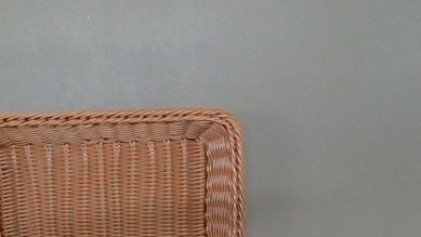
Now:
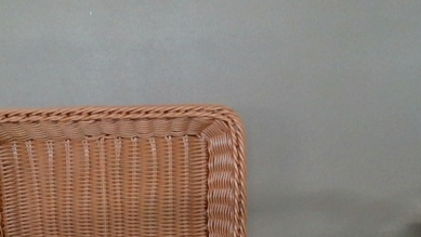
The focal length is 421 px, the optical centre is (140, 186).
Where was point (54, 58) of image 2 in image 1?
[53, 63]
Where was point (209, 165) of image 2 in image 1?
[207, 168]
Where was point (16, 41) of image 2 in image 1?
[15, 46]
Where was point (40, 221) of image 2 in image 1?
[39, 225]
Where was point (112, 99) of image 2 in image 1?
[110, 103]
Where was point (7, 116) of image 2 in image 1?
[5, 120]
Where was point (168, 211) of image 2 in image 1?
[167, 215]
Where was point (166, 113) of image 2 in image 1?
[164, 117]
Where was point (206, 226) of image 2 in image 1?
[204, 230]
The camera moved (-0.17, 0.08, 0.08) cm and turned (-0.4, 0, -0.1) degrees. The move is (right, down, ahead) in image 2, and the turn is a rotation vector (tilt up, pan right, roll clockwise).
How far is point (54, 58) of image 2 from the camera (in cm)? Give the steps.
Match in image 1: (53, 63)
Lens distortion: small
Without the rotation = (53, 63) rotated by (0.4, 0, 0.1) degrees = (53, 60)
Disparity in y = 60 − 58 = 2 px, too small to triangulate
Estimated depth ≈ 51.9 cm
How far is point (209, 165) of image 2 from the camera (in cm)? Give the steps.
Match in image 1: (207, 168)
Lens distortion: small
Without the rotation = (207, 168) rotated by (0.4, 0, 0.1) degrees = (207, 165)
Disparity in x = 207 − 209 = -2 px, too small to triangulate
Estimated depth ≈ 53.9 cm
